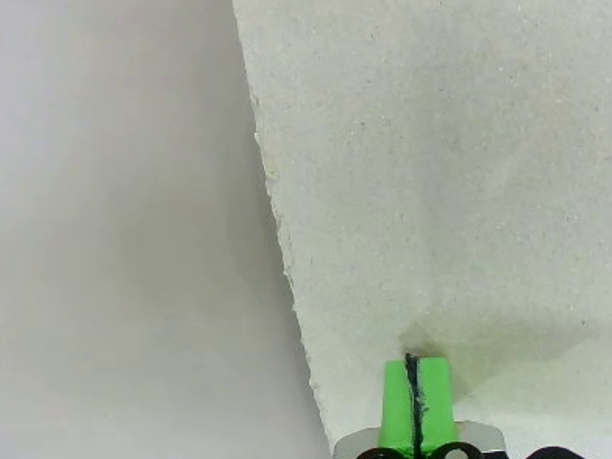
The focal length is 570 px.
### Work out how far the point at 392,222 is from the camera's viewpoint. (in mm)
135 millimetres.

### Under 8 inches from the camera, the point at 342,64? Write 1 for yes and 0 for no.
1

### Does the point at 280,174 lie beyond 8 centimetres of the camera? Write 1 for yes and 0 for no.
1

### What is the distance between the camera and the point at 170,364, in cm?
28.7 centimetres.

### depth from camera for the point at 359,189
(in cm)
13.5 centimetres.

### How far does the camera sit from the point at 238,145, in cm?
22.9 centimetres.

